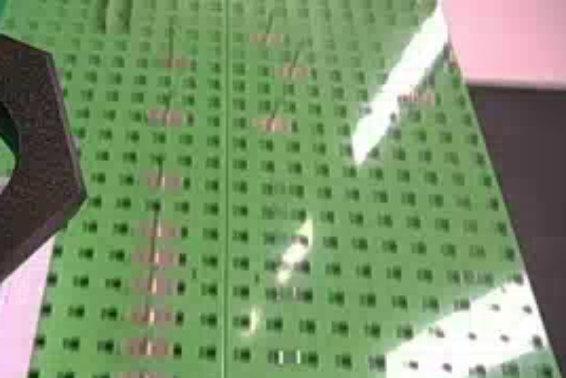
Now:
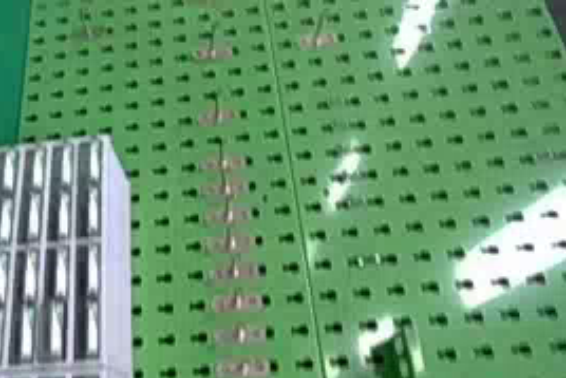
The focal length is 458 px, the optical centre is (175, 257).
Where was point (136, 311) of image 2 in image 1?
[32, 376]
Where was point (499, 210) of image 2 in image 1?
[423, 323]
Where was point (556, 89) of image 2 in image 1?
[484, 214]
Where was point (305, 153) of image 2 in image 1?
[242, 234]
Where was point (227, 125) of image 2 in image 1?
[168, 191]
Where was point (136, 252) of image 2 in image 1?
[46, 310]
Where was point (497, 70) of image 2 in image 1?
[435, 186]
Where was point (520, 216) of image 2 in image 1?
[442, 333]
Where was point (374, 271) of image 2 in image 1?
[293, 369]
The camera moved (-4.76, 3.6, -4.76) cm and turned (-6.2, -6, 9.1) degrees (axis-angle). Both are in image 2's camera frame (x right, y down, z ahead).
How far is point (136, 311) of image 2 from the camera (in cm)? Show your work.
Match in image 1: (32, 376)
Lens distortion: small
With the camera's turn undone = (32, 376) rotated by (6.2, 6, -9.1) degrees = (101, 339)
Parallax in x = 101 - 136 = -35 px
Pixels from centre = 101 - 175 = -74 px
Depth = (focal length · move right - pixels from centre · move ahead) / parallax = (458 · (-4.76) - (-74) · (-4.76)) / (-35) = (-2180.08 - 352.24) / (-35) = -2532.32 / (-35) = 72.4 cm
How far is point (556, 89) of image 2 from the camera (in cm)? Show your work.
Match in image 1: (484, 214)
Lens distortion: too large to triangulate
Estimated depth ≈ 75.9 cm
